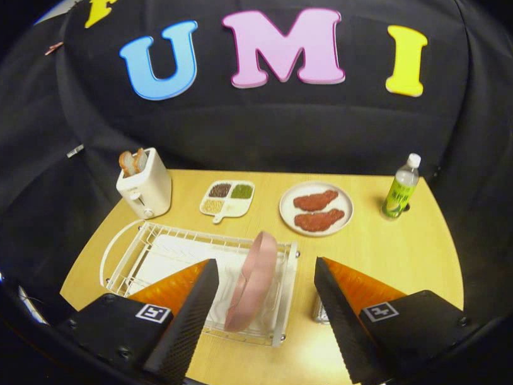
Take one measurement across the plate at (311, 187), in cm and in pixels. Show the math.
Physical size ≈ 20.4 cm
Edge pixels: (279, 208), (353, 208)
Size in the image = 353 − 279 = 74 px
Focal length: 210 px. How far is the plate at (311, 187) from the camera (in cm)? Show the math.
Distance from the camera = focal length × physical size / size in the image = 210 × 20.4 / 74 = 57.9 cm
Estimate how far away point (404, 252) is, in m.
0.401
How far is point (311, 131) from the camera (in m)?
0.659
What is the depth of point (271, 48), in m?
0.480
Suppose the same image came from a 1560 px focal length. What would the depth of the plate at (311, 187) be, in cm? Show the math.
Distance from the camera = focal length × physical size / size in the image = 1560 × 20.4 / 74 = 430.1 cm
